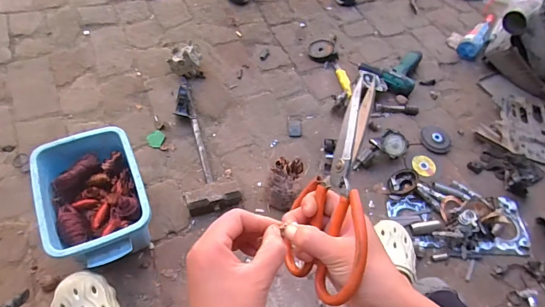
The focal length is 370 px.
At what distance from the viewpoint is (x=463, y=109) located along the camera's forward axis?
1074 mm

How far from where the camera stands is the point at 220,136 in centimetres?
101.4

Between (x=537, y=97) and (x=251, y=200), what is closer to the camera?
(x=251, y=200)

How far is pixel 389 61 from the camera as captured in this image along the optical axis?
1.17 meters

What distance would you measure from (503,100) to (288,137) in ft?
2.00

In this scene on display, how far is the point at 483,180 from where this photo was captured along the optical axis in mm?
966

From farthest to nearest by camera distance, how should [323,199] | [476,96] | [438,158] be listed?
[476,96] > [438,158] > [323,199]

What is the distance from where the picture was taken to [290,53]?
45.99 inches

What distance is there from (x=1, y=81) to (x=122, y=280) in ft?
2.19

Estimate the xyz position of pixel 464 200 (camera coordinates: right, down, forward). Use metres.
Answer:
(0.471, 0.115, 0.917)

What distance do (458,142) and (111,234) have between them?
0.89m

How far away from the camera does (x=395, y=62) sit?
1.16 m

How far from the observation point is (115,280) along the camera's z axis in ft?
2.60

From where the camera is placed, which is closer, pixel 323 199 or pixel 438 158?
pixel 323 199

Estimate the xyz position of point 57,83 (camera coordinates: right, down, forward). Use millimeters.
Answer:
(-598, -194, 1043)

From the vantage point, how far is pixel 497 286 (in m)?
0.84

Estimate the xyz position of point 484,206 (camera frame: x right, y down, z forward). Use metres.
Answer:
(0.508, 0.126, 0.895)

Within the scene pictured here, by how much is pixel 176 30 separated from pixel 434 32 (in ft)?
2.74

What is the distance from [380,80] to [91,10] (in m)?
0.94

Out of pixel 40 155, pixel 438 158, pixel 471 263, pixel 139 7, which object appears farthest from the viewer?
pixel 139 7

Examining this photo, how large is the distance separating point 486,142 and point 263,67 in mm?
660

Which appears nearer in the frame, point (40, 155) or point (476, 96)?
point (40, 155)

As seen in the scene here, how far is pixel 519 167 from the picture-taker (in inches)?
37.61
